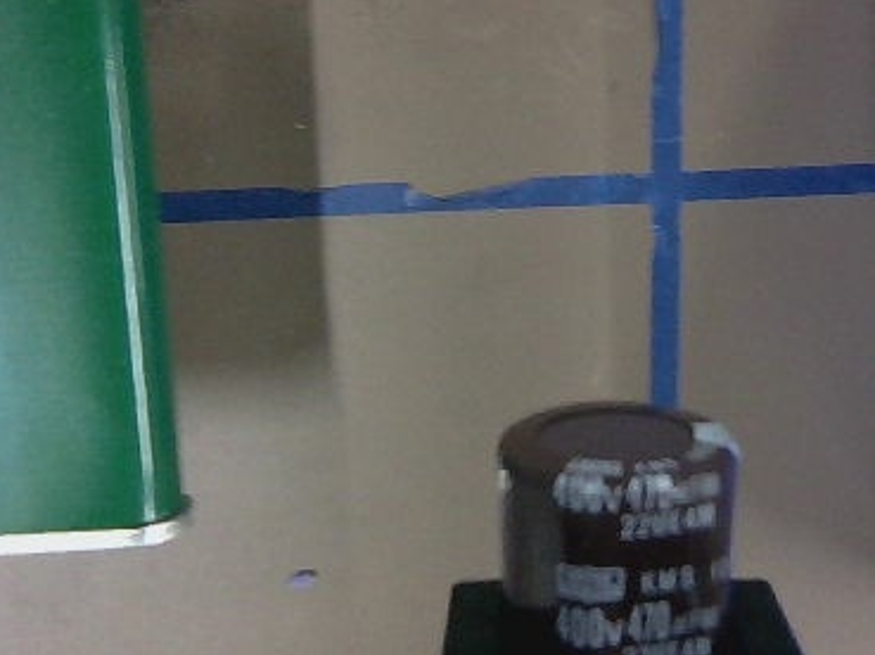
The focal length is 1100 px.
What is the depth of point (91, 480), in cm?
28.5
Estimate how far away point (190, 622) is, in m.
0.37
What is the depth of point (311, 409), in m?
0.36
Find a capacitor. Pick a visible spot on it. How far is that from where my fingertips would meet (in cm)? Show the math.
Where the fingertips would meet: pixel (610, 647), depth ≈ 16.0 cm
Capacitor: pixel (612, 490), depth ≈ 13.3 cm
Ahead = object depth − fingertip depth = 13.3 − 16.0 = -2.7 cm
Right of the fingertips ≈ -0.1 cm
Down from the fingertips ≈ -2.9 cm
Total distance = √(ahead² + right² + down²) = √((-2.7)² + (-0.1)² + (-2.9)²) = 4.0 cm
